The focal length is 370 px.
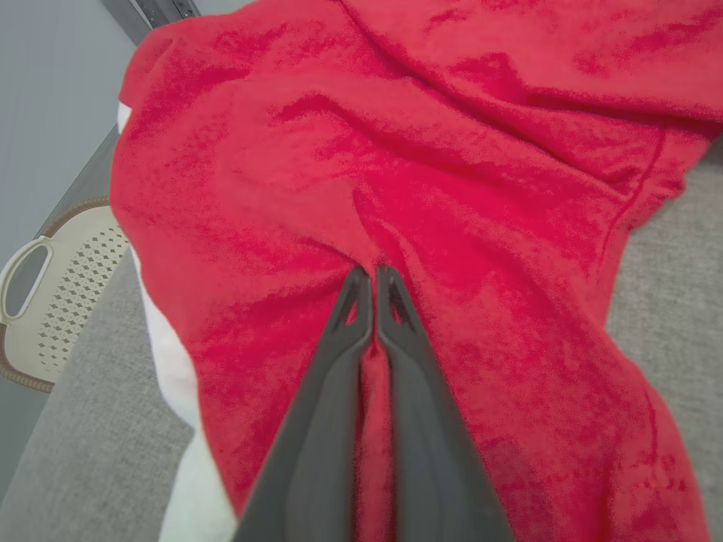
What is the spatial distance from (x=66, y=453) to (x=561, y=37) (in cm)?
24.8

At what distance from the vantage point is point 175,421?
0.13 meters

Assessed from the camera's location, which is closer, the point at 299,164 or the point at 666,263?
the point at 666,263

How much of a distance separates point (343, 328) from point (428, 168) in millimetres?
74

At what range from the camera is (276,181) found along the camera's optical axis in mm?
139

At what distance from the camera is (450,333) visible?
0.340 ft

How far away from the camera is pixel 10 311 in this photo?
44.0 cm

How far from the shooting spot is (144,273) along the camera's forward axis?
5.19 inches

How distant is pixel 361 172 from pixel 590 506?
11.8 cm

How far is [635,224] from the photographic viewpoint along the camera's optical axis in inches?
4.31

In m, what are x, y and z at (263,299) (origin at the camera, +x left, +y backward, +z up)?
(0.031, -0.115, -0.009)

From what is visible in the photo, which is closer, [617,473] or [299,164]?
[617,473]

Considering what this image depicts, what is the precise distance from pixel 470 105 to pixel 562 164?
3.7 centimetres

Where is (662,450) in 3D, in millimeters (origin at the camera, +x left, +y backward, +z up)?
(-70, -83, -42)

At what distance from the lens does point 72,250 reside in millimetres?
499

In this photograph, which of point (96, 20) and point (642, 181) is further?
point (96, 20)

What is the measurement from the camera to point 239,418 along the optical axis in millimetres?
108

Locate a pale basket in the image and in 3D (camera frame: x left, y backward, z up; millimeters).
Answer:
(62, 301), at (412, -497, -42)
